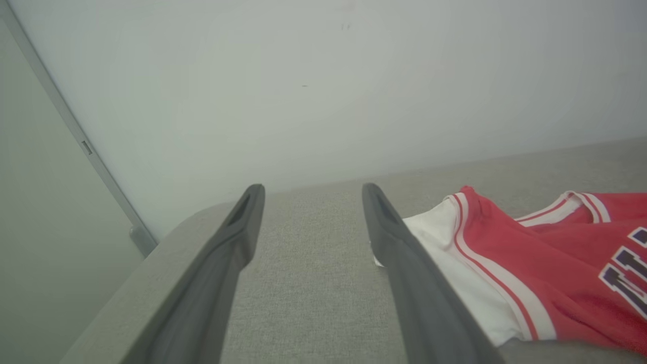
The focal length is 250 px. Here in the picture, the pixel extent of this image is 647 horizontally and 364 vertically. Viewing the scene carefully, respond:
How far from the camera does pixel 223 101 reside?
1.850ft

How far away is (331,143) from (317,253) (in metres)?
0.338

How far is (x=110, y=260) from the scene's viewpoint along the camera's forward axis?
661 mm

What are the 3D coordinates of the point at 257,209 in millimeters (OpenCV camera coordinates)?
(-23, 13, 91)

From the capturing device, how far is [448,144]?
0.558 metres

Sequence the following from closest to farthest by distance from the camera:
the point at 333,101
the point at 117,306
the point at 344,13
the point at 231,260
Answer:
the point at 231,260, the point at 117,306, the point at 344,13, the point at 333,101

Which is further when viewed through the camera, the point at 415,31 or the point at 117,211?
the point at 117,211

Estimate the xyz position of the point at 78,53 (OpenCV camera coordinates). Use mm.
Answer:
(-563, -283, 541)

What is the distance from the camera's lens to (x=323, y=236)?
1.039 ft

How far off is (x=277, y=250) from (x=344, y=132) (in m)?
0.340

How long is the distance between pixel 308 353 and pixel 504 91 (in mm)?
586

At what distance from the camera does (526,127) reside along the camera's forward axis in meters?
0.524

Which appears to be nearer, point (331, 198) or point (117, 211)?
point (331, 198)

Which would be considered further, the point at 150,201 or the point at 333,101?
the point at 150,201

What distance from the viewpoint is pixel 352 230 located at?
314 mm

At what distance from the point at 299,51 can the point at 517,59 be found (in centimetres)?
43.3

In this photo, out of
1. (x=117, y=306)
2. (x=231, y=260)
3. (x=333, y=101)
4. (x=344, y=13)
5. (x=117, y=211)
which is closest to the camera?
(x=231, y=260)

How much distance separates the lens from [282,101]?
55.0 centimetres

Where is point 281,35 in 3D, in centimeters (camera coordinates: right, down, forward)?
(-7.8, -28.1, 49.0)

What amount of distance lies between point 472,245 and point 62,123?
2.906ft

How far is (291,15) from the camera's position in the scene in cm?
47.2

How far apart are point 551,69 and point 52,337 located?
118.9 centimetres

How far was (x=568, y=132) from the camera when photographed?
1.702ft
